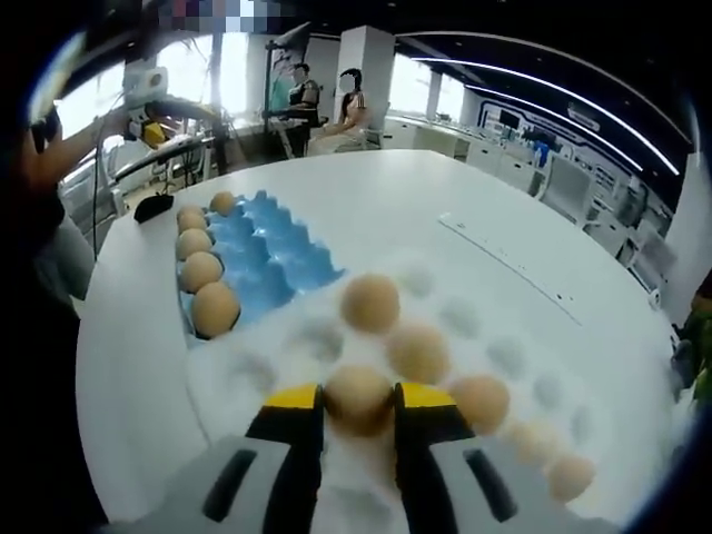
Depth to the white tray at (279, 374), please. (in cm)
12.8 cm or so.
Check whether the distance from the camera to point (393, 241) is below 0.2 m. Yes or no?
No.
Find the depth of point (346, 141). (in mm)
1854 mm from the camera.
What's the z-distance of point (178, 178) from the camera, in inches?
The camera is 57.5 in from point (178, 178).
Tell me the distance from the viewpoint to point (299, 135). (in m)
It's roughly 1.903 m from the lens.
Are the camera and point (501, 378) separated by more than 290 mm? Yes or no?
No.
